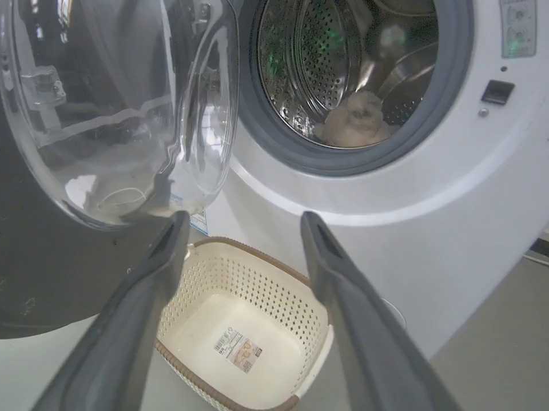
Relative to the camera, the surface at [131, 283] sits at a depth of seventy-three millimetres.
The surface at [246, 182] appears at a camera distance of five hundred forty-four millimetres.
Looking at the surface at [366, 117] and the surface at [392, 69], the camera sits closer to the surface at [366, 117].
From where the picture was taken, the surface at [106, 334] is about fifty-nine millimetres away.
